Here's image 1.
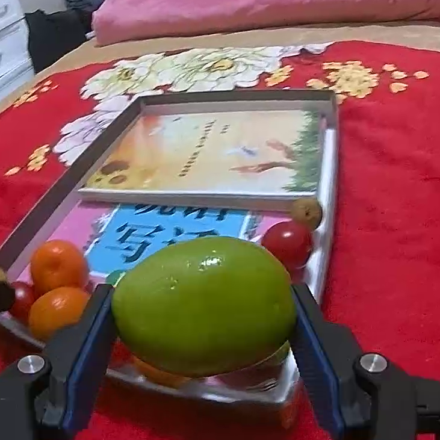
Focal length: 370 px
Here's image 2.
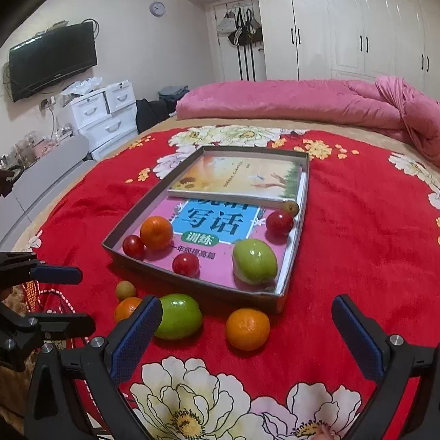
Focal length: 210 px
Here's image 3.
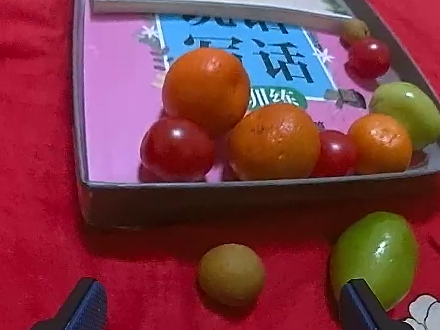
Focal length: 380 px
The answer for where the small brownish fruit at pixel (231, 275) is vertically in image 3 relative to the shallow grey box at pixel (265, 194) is down.
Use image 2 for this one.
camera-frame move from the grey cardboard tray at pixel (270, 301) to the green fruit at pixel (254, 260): 12 mm left, 33 mm up and 16 mm forward
